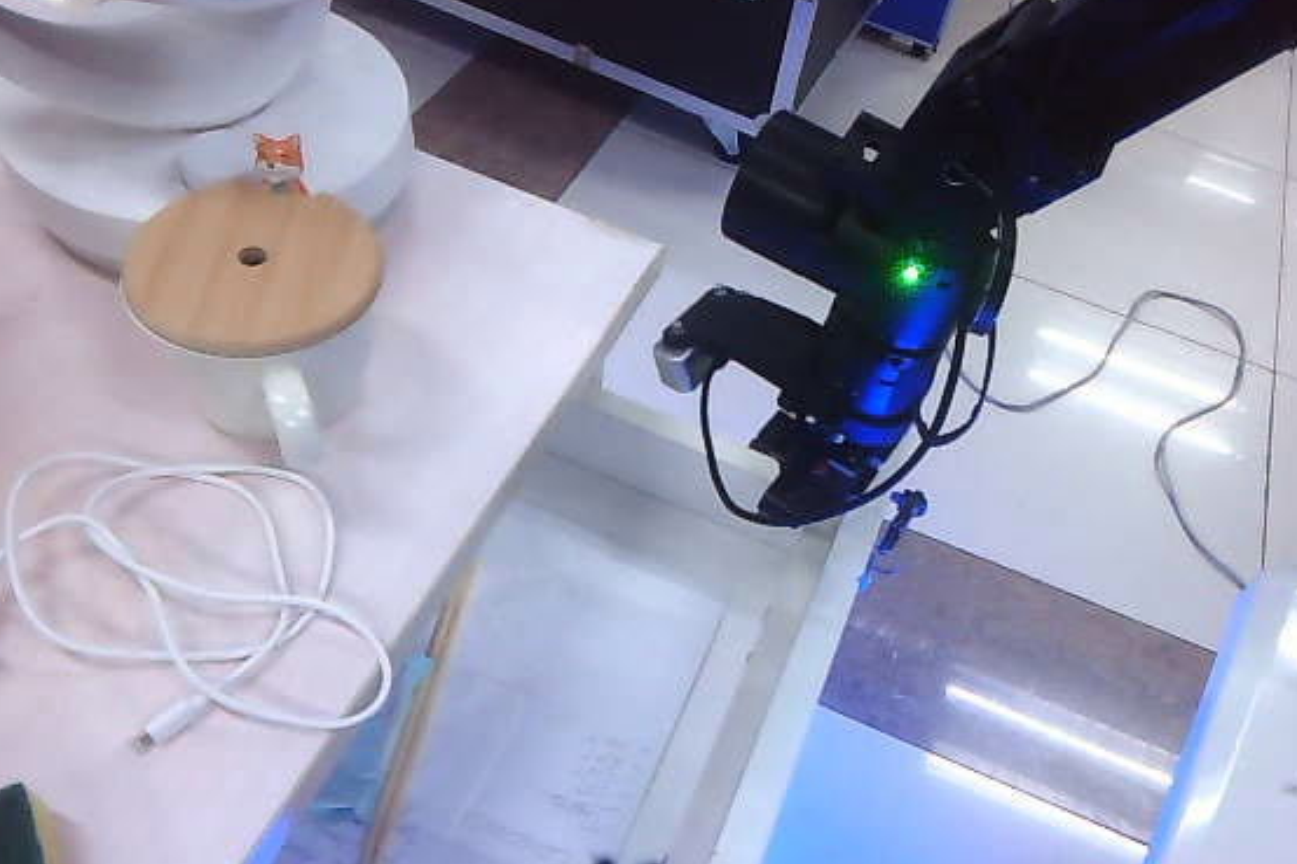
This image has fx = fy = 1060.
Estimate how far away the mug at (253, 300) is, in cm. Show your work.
True span ≈ 10.8 cm
Edge pixels: (199, 407), (308, 195)
Apparent span = √((308 − 199)² + (407 − 195)²) = 238 px
Distance from the camera = focal length × true span ÷ apparent span = 1060 × 10.8 ÷ 238 = 48.1 cm
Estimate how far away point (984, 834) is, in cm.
121.7
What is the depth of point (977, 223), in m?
0.421
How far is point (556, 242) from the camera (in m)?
0.619
